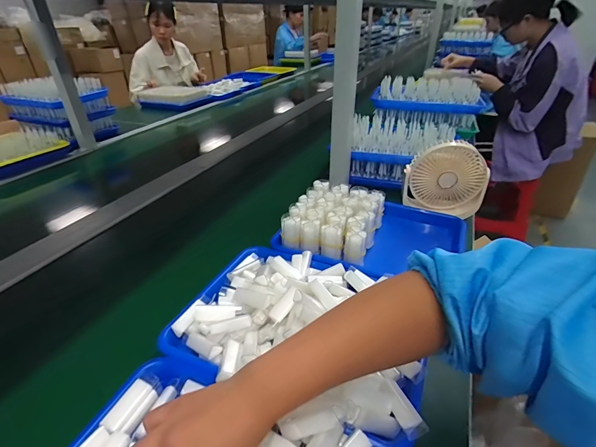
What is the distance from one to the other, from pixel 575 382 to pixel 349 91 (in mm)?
629

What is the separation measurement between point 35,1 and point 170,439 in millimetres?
1179

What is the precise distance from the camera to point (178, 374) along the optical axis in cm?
40.2

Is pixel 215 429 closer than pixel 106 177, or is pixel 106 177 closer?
pixel 215 429

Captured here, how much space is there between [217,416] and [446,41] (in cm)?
214.2

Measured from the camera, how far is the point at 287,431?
33.0 cm

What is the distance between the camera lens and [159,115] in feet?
5.50

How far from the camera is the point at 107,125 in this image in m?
1.24

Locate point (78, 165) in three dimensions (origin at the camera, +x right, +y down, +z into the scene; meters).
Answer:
(-0.747, -0.196, 1.128)

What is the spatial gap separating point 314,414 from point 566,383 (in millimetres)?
224

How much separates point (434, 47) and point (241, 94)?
1143 mm

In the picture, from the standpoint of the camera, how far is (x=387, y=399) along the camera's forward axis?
356mm

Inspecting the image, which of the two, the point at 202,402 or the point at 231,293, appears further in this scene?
the point at 231,293

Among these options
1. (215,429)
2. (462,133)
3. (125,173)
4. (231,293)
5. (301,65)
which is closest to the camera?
(215,429)

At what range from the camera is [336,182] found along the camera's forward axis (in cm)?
77.8

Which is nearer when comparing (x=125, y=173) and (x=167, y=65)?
(x=125, y=173)

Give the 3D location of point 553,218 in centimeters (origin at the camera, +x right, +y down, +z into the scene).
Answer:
(162.2, -3.2, 210.6)

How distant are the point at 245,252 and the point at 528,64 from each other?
1277 mm

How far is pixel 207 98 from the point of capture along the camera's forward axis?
164.2cm

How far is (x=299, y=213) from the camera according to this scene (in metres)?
0.60

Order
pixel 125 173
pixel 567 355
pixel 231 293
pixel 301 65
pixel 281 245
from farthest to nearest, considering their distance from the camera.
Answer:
pixel 301 65, pixel 125 173, pixel 281 245, pixel 231 293, pixel 567 355

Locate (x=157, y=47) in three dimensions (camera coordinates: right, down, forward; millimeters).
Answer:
(-782, -979, 1850)

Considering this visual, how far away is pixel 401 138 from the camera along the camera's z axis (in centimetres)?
83.7
